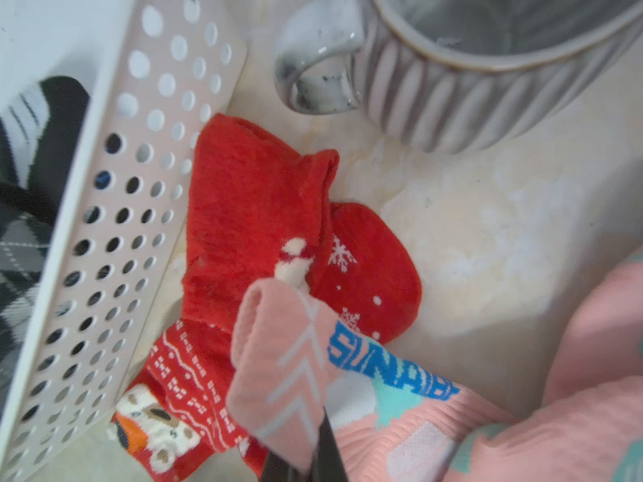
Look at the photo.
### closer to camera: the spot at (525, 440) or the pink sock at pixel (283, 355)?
The pink sock at pixel (283, 355)

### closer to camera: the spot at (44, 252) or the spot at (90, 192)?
The spot at (90, 192)

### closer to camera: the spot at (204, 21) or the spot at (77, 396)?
The spot at (204, 21)

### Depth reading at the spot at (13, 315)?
14.3 cm

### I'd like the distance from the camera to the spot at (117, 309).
14.1 cm

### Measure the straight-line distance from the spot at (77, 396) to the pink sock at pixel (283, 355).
15.7 cm

